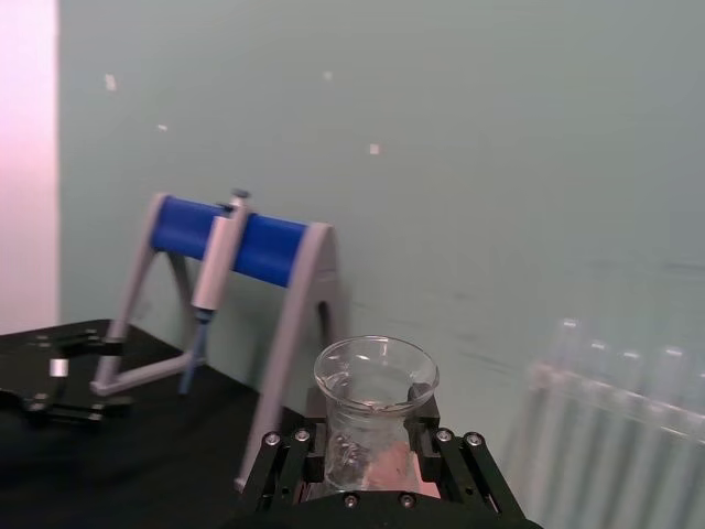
Q: Is it the case that point 201,445 is closer to the camera than point 151,305?
A: yep
Q: For this image, determine the depth of point 434,109. (Unit: cm) Roughly is fine. Tell me briefly.
A: 45cm, roughly.
Q: For the log: distance between point 201,445 and point 151,305 (cm)? Roughly is fine. Answer in a sentence.
A: They're about 38cm apart.
Q: From this vantage point, how far off is point 88,311 (cm)? Roughly is fine. Answer in a sentence.
A: It's 94cm away.
Q: Is point 512,305 located more distant from the camera compared to point 698,292?
A: yep
Q: How far does point 698,292 sit from point 512,305 (cm)? Roughly is fine. Tell me briefly.
A: About 14cm, straight-line.
Q: i need the depth for point 86,439
(Unit: cm) Roughly is fine. Answer in a sentence.
A: It's roughly 48cm from the lens.
Q: Please compute the straight-line distance between point 86,439 and point 88,311. (Unit: cm) Roughly is fine. Tell me briefly.
A: 55cm
